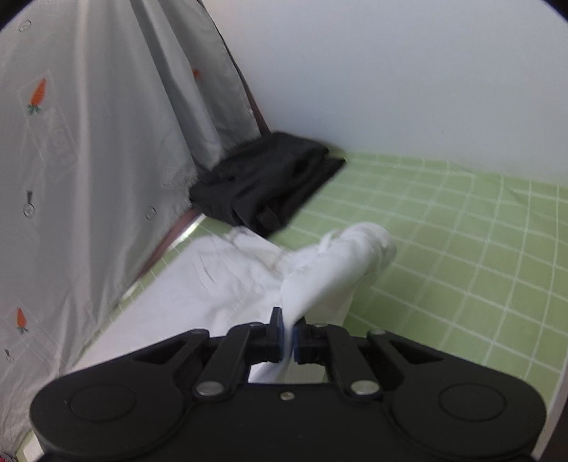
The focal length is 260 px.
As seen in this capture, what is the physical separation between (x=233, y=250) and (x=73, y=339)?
0.501 m

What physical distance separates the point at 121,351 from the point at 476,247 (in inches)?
22.70

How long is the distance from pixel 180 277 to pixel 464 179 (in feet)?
1.531

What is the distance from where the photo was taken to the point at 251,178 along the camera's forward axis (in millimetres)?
461

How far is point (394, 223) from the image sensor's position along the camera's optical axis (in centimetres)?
33.0

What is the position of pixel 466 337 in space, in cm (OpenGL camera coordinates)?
(16.0, -8.4, -19.2)

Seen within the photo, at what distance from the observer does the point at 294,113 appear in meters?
0.518

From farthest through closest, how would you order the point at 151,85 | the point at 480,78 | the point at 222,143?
the point at 222,143 → the point at 151,85 → the point at 480,78

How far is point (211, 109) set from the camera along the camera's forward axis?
542mm

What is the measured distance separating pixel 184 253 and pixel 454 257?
419 mm

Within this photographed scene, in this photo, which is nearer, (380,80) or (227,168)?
(380,80)

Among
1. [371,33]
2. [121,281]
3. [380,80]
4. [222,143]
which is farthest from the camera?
[222,143]

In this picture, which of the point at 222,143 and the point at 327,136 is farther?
the point at 222,143

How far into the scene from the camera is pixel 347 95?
39.4 cm

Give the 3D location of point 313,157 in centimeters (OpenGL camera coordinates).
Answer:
(4.1, 15.9, -45.9)

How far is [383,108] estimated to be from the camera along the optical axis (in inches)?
14.37

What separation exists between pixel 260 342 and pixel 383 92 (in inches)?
15.77

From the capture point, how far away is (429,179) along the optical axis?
13.94 inches

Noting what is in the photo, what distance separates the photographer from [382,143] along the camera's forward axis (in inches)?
16.74

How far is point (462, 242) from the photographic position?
0.260m

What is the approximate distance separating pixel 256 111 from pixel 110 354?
63.2 centimetres

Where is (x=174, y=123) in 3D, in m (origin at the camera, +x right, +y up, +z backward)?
(-0.249, 0.262, -0.485)

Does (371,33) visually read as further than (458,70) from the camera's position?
Yes
